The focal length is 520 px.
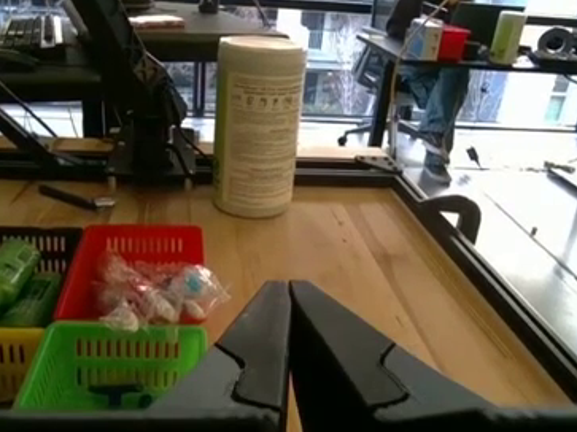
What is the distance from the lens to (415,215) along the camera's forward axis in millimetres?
719

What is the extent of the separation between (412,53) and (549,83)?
1773mm

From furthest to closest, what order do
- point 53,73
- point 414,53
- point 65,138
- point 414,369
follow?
point 414,53 > point 53,73 > point 65,138 > point 414,369

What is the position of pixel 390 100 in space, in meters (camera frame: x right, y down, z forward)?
(0.550, -0.630, 2.851)

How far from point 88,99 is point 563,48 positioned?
253.0cm

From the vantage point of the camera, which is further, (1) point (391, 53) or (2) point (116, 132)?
(1) point (391, 53)

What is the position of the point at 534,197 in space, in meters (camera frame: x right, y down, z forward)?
(1.442, -0.109, 3.138)

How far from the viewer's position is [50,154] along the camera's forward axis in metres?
0.685

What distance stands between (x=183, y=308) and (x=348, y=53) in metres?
3.369

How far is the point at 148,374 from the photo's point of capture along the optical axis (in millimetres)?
370

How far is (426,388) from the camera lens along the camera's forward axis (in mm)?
64

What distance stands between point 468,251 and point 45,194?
532 millimetres

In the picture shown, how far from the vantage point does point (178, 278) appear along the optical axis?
0.365m

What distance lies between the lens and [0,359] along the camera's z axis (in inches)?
13.56

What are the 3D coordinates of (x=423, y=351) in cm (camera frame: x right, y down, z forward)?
(11.9, 12.0, 46.7)

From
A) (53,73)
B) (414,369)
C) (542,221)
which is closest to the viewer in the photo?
(414,369)

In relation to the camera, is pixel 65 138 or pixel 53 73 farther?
pixel 53 73

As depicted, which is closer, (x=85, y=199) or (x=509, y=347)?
(x=509, y=347)

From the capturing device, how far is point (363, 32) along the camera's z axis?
3.019 metres

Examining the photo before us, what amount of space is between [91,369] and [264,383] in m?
0.344

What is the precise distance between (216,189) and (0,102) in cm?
46.6

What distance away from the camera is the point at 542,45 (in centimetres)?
267.5

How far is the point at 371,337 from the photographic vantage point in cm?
7.8
